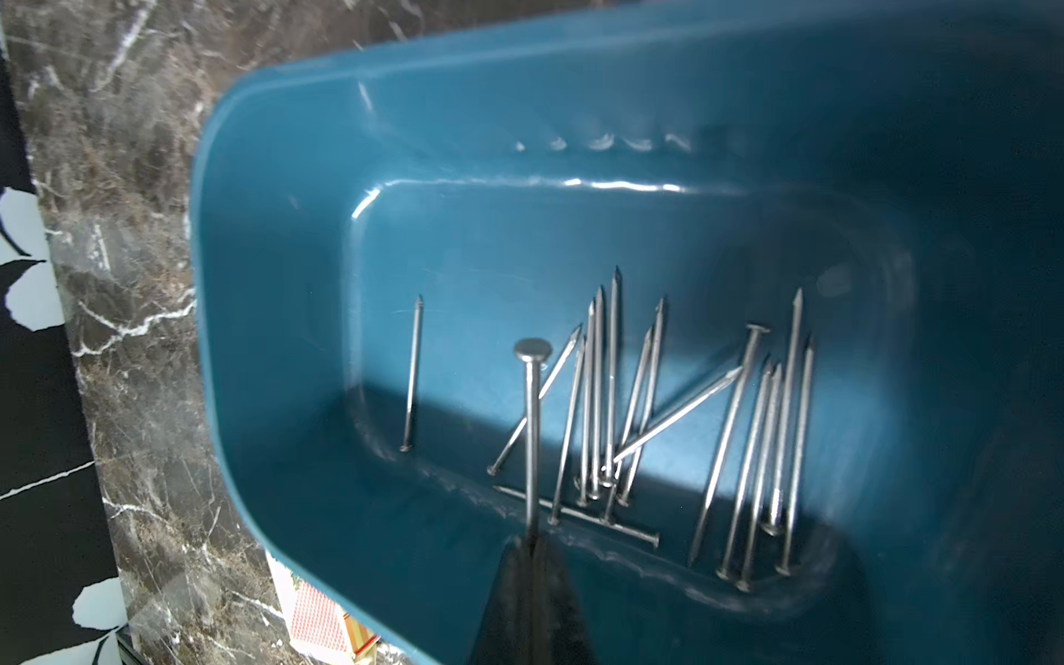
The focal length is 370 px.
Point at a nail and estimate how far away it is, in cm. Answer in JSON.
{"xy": [419, 308], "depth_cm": 17.8}
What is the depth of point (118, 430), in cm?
37.7
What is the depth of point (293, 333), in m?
0.177
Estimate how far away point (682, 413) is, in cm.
13.2
